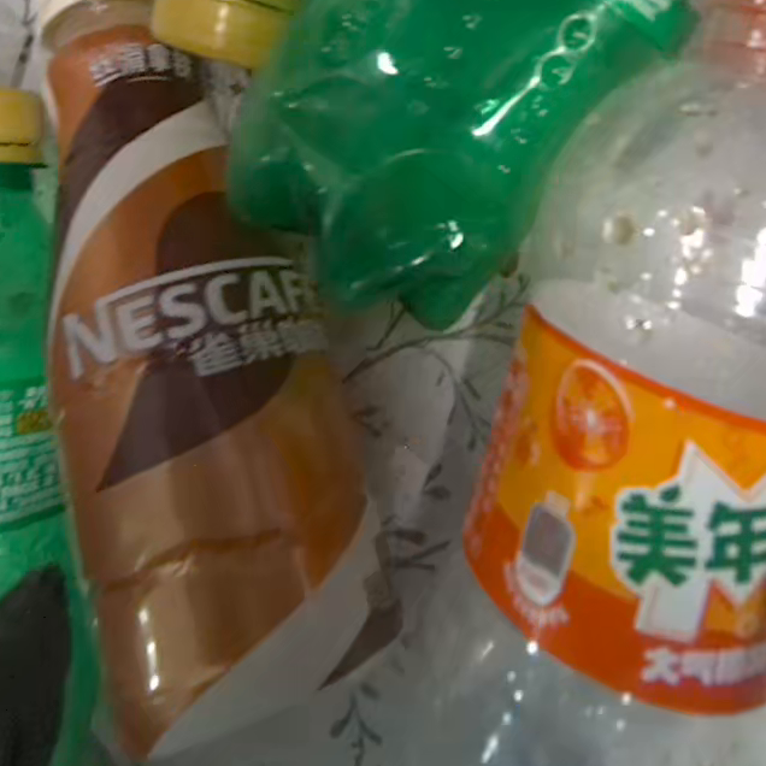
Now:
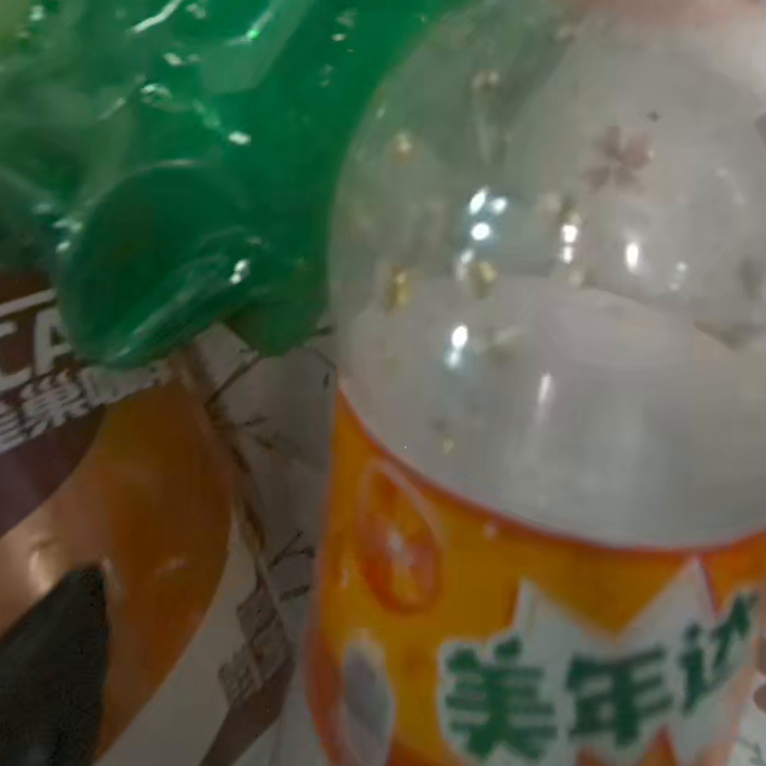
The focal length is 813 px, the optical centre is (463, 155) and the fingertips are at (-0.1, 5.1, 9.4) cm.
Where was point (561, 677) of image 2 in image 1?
[706, 518]
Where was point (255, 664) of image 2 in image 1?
[386, 587]
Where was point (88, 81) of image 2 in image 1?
[369, 90]
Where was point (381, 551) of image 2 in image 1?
[576, 426]
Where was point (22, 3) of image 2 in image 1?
[327, 28]
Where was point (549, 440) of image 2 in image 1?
[706, 352]
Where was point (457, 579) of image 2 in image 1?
[638, 441]
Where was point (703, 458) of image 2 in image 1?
out of view
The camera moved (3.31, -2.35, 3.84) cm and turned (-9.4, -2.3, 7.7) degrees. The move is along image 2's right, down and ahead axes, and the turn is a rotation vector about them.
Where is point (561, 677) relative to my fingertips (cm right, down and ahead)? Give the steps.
Same point in image 1: (706, 518)
Lens distortion: small
With the camera's turn undone = (706, 518) rotated by (9.4, 2.3, -7.7) degrees = (764, 336)
Shift in y = 336 − 677 = -341 px
Pixels from centre = 336 − 155 = 181 px
Depth = (focal length × move down − pixels from centre × move ahead) / shift = (813 × (-2.35) − 181 × 3.84) / (-341) = (-1910.55 − 695.04) / (-341) = -2605.59 / (-341) = 7.6 cm
Right of the camera ≈ 0.9 cm
Down from the camera ≈ 4.6 cm
Offset = (right, down, depth) − fingertips = (0.9, 4.6, 7.6) − (-0.1, 5.1, 9.4) = (1.0, -0.5, -1.8) cm
Is that point where the fingertips would close? maybe
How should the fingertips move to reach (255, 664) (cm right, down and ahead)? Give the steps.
Same point in image 1: (386, 587)
Lens distortion: small
With the camera's turn undone = (386, 587) rotated by (9.4, 2.3, -7.7) degrees = (469, 432)
Shift in y = 432 − 664 = -232 px
Pixels from centre = 432 − 155 = 277 px
Depth = (focal length × move down − pixels from centre × move ahead) / shift = (813 × (-2.35) − 277 × 3.84) / (-232) = (-1910.55 − 1063.68) / (-232) = -2974.23 / (-232) = 12.8 cm
Right of the camera ≈ -3.3 cm
Down from the camera ≈ 7.5 cm
Offset = (right, down, depth) − fingertips = (-3.3, 7.5, 12.8) − (-0.1, 5.1, 9.4) = (-3.2, 2.4, 3.4) cm
Is that point where the fingertips would close? no
